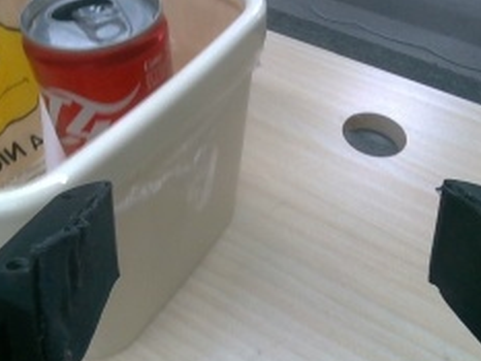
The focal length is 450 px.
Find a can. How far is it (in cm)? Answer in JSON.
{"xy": [95, 29], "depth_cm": 16.8}
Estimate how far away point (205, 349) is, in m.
0.24
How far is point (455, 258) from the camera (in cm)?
8.9
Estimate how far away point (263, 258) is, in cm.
27.8
